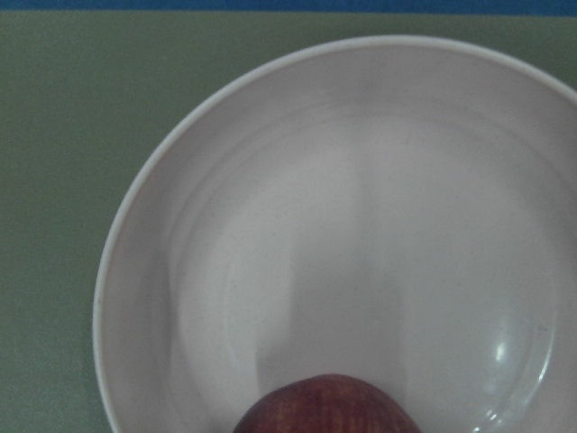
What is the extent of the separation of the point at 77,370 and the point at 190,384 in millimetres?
52

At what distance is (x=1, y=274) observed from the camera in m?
0.175

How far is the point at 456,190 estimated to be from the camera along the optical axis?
0.507ft

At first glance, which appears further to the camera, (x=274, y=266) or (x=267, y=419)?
(x=274, y=266)

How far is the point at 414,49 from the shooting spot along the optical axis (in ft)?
0.431

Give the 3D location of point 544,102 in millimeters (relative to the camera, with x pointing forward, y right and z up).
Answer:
(133, 82, 37)

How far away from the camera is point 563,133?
0.136m

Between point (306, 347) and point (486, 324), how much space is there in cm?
6.9

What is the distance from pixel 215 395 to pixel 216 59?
0.433 ft

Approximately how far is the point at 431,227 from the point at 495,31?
0.077 meters

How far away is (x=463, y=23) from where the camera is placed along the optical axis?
155 mm

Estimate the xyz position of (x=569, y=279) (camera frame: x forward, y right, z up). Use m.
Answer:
(0.151, 0.102, -0.022)

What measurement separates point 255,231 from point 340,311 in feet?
0.148

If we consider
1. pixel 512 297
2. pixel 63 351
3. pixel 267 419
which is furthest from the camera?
pixel 63 351

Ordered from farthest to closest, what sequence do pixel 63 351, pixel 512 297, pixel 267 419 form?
pixel 63 351 → pixel 512 297 → pixel 267 419

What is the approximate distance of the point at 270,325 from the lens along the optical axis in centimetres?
16.4

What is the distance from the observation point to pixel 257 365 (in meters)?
0.165

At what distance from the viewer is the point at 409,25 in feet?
0.514

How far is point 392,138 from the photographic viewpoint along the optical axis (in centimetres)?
15.3

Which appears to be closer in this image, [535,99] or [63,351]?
[535,99]

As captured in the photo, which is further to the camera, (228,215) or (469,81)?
(228,215)

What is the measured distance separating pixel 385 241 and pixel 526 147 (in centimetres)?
5.8

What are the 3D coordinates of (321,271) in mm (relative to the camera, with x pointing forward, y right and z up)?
(161, 13, -20)
